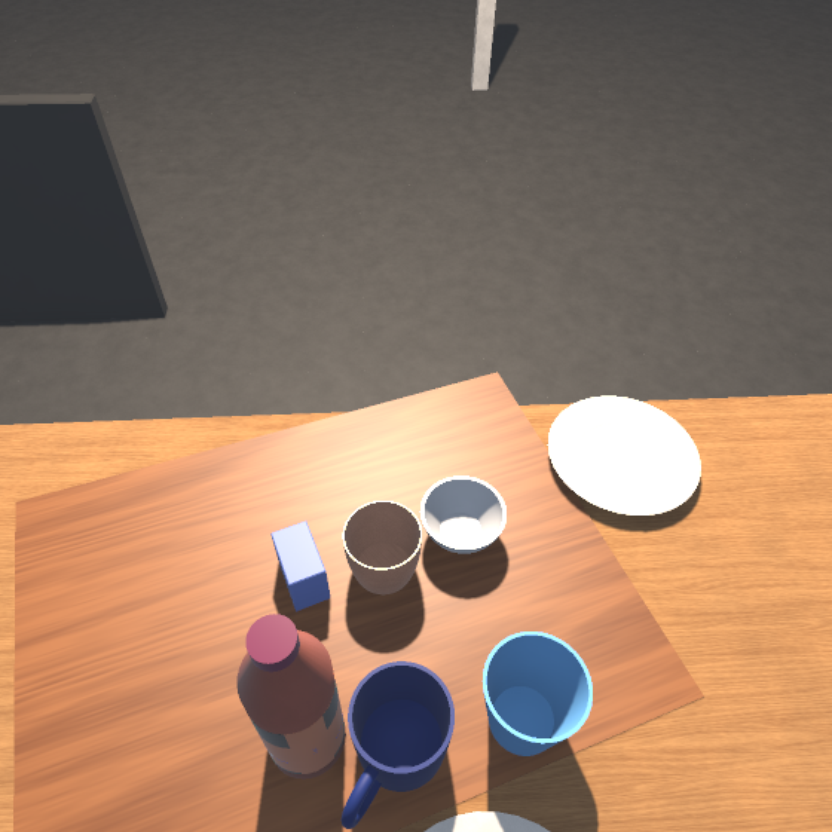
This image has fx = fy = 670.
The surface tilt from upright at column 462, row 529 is 90°.
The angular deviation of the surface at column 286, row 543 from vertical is 90°.
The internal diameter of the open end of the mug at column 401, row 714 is 2.8 in.
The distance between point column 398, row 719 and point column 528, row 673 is 4.4 in.
